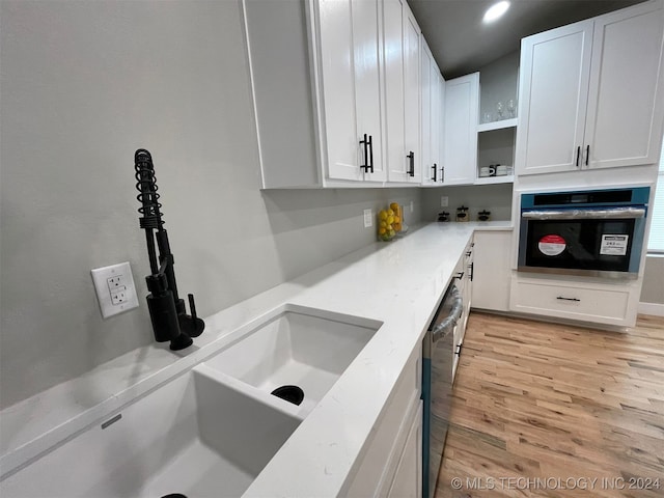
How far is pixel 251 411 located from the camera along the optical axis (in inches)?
22.1

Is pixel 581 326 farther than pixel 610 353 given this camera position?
Yes

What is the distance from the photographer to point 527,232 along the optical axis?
2299 mm

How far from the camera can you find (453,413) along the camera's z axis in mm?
1547

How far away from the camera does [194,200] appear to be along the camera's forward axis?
82 cm

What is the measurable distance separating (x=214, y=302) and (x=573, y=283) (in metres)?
2.81

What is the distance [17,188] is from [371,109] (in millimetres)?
1202

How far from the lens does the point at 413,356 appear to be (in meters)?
0.67

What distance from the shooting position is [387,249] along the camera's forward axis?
1.81m

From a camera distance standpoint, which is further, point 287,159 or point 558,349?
point 558,349

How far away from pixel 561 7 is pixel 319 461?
3.32 meters

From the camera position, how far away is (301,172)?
97cm

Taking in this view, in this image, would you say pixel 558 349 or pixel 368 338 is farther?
pixel 558 349

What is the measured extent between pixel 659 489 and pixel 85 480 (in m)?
2.01

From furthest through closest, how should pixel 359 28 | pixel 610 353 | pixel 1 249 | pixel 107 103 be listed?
1. pixel 610 353
2. pixel 359 28
3. pixel 107 103
4. pixel 1 249

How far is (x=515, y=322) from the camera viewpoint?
2557 millimetres

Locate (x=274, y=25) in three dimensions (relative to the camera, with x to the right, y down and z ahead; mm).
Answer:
(-196, -760, 909)

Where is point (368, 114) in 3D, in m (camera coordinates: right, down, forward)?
(0.17, -0.61, 1.22)

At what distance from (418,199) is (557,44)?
1.70 meters

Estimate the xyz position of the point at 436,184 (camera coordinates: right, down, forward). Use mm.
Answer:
(1006, -626, 2578)

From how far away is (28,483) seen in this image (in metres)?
0.44

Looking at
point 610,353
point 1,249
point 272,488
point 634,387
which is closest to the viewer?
point 272,488

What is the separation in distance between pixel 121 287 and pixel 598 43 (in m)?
3.19
